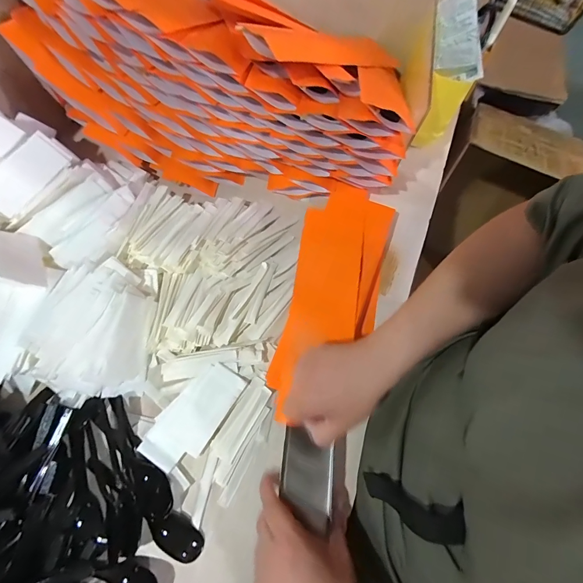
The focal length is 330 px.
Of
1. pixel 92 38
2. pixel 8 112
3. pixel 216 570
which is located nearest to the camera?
pixel 216 570

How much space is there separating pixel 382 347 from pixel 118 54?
0.477 metres

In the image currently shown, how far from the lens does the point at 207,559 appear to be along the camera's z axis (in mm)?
346

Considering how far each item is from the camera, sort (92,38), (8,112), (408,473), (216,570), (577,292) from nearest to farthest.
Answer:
(577,292) < (408,473) < (216,570) < (92,38) < (8,112)

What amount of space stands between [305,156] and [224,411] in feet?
1.126

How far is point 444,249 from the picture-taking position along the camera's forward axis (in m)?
1.071

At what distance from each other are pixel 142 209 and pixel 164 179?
0.080m

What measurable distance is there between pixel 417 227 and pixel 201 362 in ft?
1.176

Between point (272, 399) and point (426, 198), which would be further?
point (426, 198)

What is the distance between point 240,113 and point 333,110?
121mm

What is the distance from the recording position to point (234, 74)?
40.0 centimetres

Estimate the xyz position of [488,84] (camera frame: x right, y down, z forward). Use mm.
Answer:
(482, -506, 812)

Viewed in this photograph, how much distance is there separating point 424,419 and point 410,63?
523 millimetres

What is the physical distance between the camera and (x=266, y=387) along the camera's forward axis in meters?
0.394

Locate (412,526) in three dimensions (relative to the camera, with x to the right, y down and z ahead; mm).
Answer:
(100, 194, 273)

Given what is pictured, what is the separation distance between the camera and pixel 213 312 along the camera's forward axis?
0.417 m

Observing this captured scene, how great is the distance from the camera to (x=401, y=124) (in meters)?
0.397

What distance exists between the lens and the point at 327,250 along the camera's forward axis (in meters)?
0.435

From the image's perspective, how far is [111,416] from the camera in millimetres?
387

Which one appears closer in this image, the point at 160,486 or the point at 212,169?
the point at 160,486

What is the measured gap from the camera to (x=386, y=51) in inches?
21.48

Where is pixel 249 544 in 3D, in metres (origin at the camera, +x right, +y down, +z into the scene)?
(-0.045, 0.271, 0.355)

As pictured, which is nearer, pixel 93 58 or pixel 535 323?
pixel 535 323
